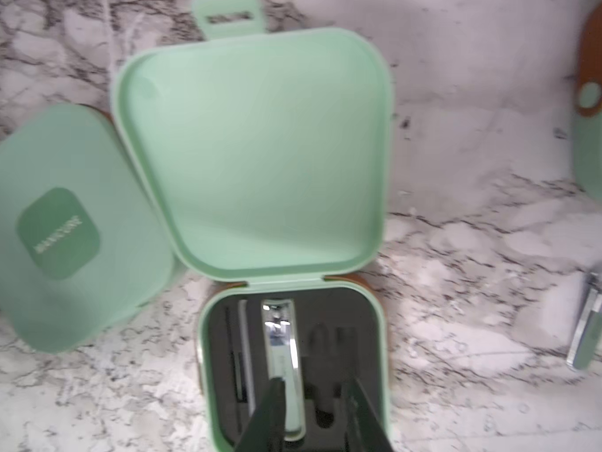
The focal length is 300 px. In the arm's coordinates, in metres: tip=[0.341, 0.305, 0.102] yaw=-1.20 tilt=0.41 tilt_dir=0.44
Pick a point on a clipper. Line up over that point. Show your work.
Clipper: pixel (279, 338)
Spot straight below the gripper: (321, 316)
Gap right in the image: about -0.024 m
Gap up in the image: about -0.012 m
Image right, in the arm's axes = (cos(yaw), sin(yaw)) = (cos(-1.20), sin(-1.20)) = (0.362, -0.932)
Image up, in the arm's axes = (-sin(yaw), cos(yaw)) = (0.932, 0.362)
Move = gap right * image right + gap up * image up = -0.024 * (0.362, -0.932) + (-0.012) * (0.932, 0.362) = (-0.020, 0.018) m
Target = tip + move = (0.341, 0.305) + (-0.020, 0.018) = (0.321, 0.323) m
Length of the move = sqrt((-0.020)^2 + 0.018^2) = 0.027 m
Lined up before moving (within 0.02 m)? 0.027 >= 0.02, so no
